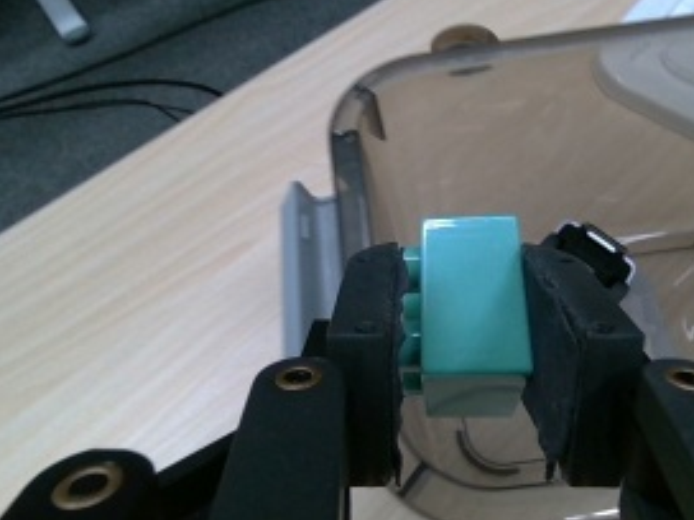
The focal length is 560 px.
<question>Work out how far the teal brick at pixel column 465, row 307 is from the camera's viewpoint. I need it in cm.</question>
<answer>9.7 centimetres</answer>
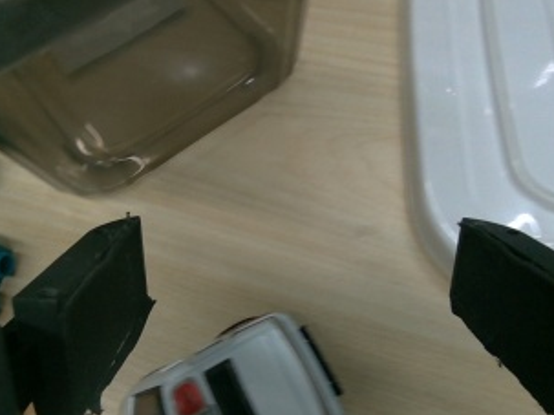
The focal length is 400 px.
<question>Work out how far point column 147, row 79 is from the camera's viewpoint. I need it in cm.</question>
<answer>16.3 centimetres</answer>
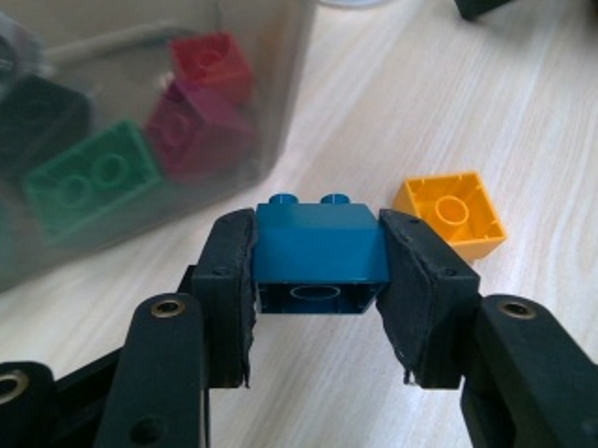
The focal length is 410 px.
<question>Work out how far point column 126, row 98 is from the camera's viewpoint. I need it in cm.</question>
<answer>19.0 centimetres</answer>
